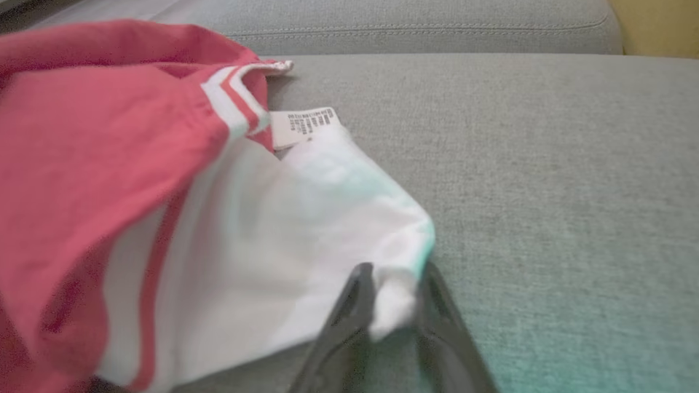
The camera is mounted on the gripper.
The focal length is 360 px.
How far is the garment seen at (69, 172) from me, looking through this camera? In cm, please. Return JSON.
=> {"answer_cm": 8.6}
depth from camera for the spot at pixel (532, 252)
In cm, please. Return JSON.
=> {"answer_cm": 10.3}
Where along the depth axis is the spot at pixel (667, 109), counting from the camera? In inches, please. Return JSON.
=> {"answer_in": 6.0}
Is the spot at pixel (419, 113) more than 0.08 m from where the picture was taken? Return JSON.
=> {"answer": true}
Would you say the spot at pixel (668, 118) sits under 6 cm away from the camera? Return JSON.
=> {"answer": false}
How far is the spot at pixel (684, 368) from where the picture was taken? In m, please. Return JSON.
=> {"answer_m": 0.072}
